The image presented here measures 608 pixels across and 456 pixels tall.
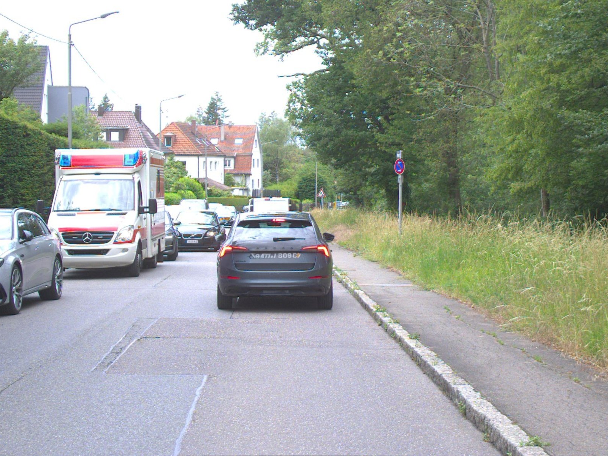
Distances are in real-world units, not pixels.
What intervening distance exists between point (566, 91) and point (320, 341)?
14.3m

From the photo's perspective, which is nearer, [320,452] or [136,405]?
[320,452]

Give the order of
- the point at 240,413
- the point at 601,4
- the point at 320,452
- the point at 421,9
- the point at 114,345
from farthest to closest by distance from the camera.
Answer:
the point at 421,9
the point at 601,4
the point at 114,345
the point at 240,413
the point at 320,452

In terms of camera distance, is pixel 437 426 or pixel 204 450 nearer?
pixel 204 450

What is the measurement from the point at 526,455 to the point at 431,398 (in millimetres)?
3009

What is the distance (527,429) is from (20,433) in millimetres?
3358

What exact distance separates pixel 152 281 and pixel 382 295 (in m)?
6.71

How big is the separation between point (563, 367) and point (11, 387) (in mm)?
4914

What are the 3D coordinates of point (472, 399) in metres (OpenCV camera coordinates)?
(1.27, 1.29, 9.86)

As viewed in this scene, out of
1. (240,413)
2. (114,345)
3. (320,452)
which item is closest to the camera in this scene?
(320,452)

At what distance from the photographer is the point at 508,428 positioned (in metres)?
8.49

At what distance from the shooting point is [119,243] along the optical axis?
88.4ft

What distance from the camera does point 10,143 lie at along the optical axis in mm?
40907

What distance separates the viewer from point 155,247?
29.1m

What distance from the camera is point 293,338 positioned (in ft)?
50.0

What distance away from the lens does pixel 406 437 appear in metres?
8.86

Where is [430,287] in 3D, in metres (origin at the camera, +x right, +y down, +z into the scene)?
(2.19, 1.03, 22.63)

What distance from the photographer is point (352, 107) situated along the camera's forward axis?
5620 centimetres

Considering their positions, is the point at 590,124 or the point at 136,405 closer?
the point at 136,405

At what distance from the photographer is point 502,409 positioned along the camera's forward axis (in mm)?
9344

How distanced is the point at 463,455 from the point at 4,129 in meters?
34.2

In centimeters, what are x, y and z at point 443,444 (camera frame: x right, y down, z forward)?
(92, 141, 857)

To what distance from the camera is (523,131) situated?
31674 mm
